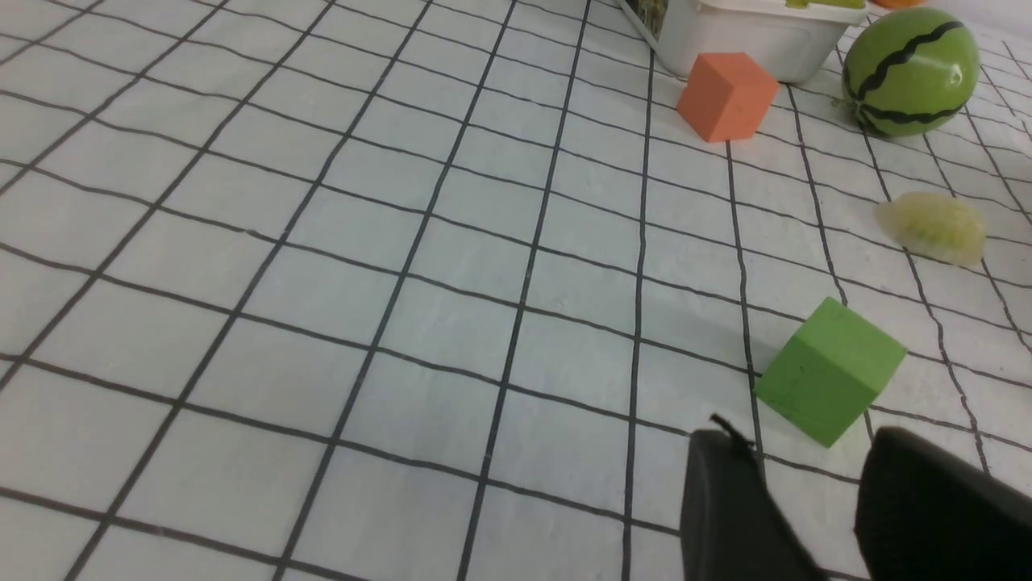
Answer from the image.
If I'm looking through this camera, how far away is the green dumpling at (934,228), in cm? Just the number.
38.2
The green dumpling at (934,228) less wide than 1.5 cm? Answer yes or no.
No
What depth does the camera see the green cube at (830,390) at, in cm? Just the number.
26.2
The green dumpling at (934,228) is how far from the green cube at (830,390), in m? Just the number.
0.174
